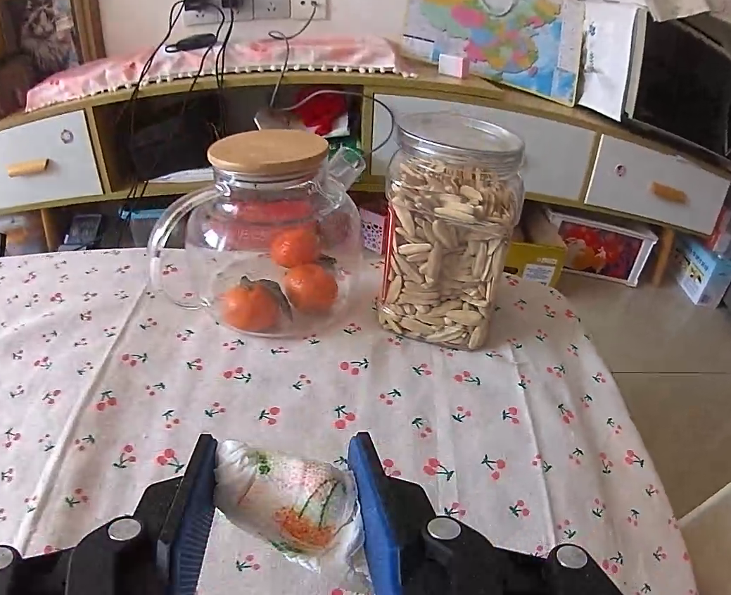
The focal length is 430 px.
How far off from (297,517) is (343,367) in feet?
0.672

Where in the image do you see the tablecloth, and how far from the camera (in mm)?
[11, 410], 225 mm

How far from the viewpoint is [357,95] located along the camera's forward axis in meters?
0.783

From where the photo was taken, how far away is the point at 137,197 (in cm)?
83.4

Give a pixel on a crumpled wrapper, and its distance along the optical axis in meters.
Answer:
(285, 501), 0.094 meters

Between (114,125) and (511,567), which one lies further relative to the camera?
(114,125)

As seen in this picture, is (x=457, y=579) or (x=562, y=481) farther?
(x=562, y=481)

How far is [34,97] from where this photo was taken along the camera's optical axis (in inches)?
26.89

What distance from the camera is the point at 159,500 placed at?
0.254ft

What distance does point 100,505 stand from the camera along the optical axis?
0.192 m

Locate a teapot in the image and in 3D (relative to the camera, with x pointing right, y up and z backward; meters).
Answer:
(259, 242), at (-0.070, 0.037, -0.283)

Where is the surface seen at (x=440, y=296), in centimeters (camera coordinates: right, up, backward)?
(5.3, 0.1, -30.7)

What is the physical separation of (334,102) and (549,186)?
0.477 m

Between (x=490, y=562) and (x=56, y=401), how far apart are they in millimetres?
294

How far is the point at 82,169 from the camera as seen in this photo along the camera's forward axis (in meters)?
0.751

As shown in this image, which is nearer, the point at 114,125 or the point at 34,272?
the point at 34,272

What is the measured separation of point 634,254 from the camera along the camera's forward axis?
3.256ft

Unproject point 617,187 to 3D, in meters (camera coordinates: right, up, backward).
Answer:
(0.585, 0.258, -0.852)

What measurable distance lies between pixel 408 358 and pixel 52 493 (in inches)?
10.02

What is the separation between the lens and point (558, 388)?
0.299 metres
